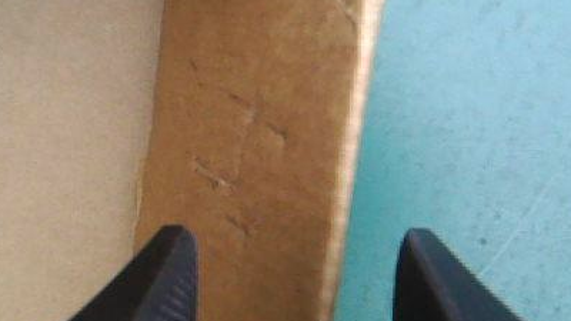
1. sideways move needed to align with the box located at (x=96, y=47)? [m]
Probably 0.062 m to the left.
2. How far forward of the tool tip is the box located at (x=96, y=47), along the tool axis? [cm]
11.2 cm or so.
